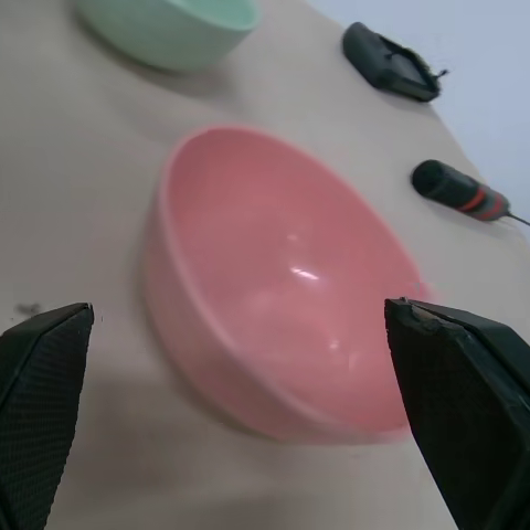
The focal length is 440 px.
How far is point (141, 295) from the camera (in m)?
0.185
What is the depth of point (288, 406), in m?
0.133
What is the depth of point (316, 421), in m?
0.132
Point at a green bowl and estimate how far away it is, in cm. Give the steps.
Location: (201, 32)
Edges: (102, 35), (246, 35)
Size in the image = 246 - 102 = 144 px
Actual size ≈ 8.7 cm
Depth = focal length × actual size / size in the image = 440 × 8.7 / 144 = 26.6 cm
